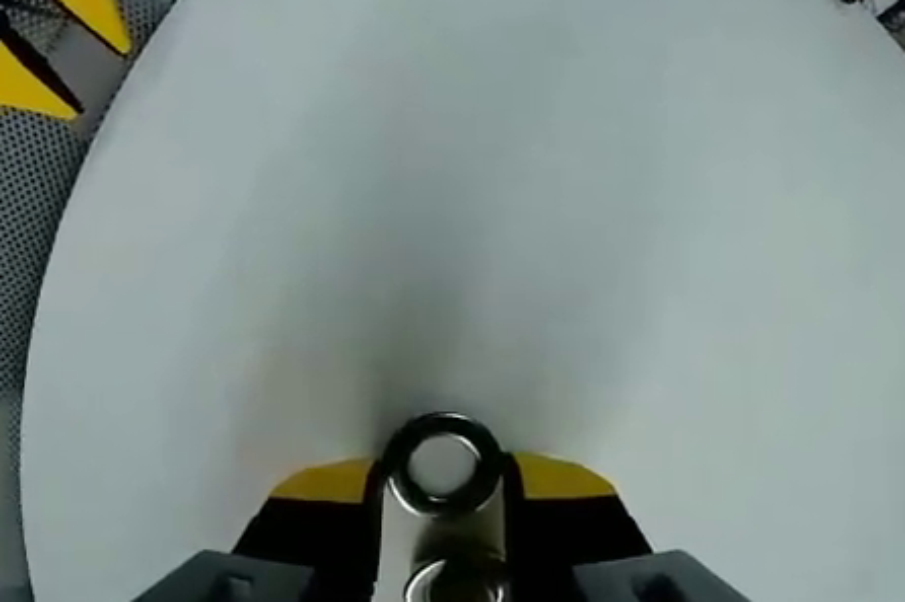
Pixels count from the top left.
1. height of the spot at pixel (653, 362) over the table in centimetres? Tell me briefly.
Its height is 0.0 cm.
